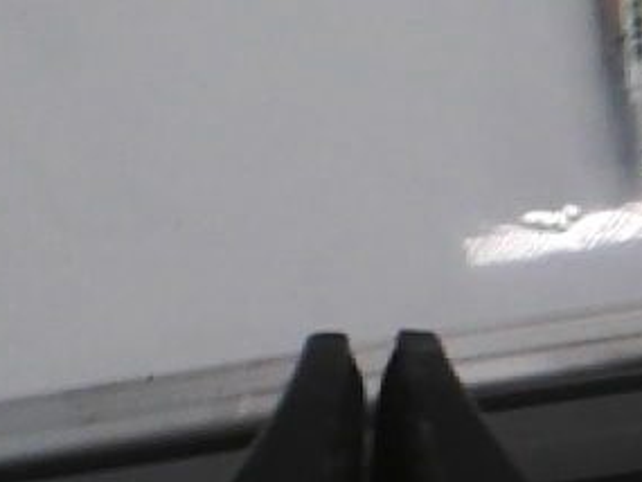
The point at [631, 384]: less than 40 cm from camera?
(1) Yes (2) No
1
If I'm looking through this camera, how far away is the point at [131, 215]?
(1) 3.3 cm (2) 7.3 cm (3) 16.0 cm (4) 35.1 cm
4
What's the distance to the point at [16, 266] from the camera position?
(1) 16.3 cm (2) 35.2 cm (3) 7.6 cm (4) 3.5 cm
2
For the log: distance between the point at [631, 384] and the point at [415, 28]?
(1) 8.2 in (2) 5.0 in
2
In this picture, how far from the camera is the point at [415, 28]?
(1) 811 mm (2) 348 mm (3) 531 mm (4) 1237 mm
2
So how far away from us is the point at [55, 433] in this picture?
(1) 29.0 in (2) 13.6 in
2
